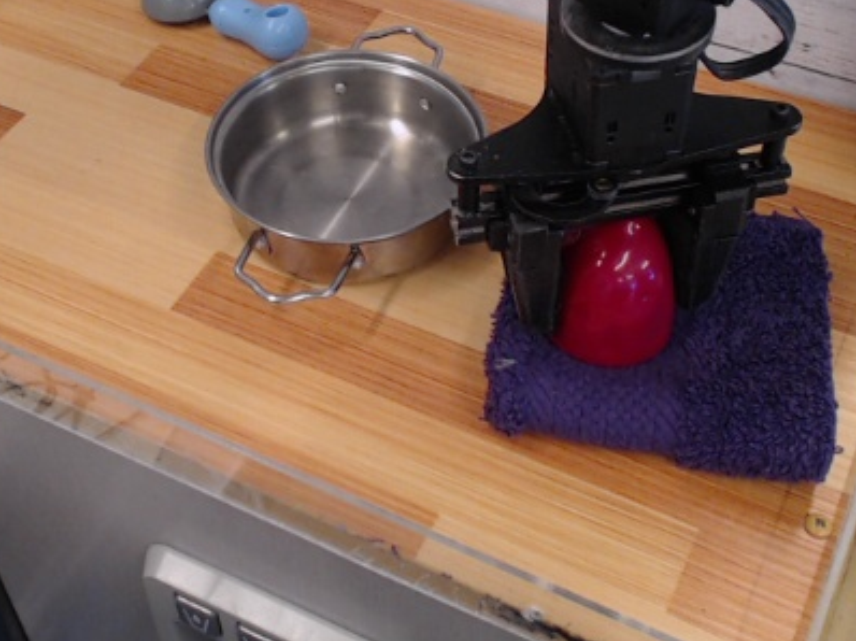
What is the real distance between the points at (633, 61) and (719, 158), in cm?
6.6
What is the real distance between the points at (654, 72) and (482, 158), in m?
0.055
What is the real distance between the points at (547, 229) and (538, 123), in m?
0.031
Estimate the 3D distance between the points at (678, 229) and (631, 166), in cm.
5.1
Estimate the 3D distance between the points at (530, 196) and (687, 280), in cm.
6.7
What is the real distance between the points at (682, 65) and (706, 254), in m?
0.073
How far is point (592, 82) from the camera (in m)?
0.344
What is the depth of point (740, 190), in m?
0.377
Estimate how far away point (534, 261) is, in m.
0.379
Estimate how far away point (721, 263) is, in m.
0.395
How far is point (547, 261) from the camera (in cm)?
38.0
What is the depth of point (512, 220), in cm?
37.1
